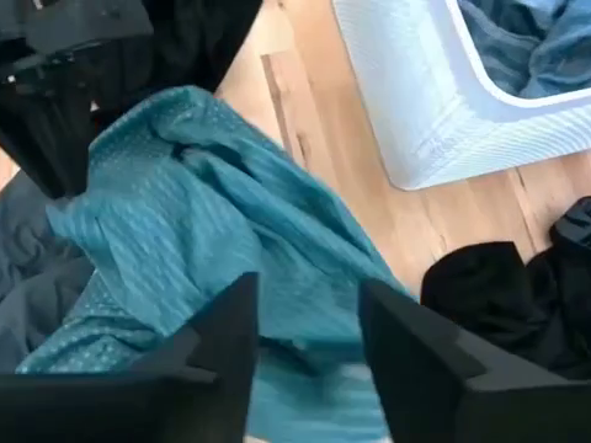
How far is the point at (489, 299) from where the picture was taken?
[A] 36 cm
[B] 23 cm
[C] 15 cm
A

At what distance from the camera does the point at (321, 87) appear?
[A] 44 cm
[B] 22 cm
A

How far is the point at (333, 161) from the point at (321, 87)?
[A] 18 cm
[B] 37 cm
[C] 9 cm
C

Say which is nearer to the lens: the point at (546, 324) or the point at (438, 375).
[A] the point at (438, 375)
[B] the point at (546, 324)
A

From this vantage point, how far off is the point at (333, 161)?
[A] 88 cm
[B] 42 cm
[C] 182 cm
B

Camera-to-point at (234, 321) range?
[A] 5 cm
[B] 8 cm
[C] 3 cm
B

